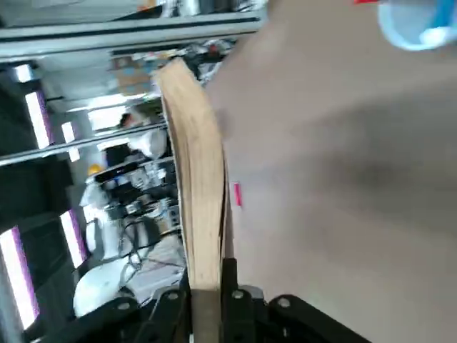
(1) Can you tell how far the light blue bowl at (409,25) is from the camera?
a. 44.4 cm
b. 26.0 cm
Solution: b
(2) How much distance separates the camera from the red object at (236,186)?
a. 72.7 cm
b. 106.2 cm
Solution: b
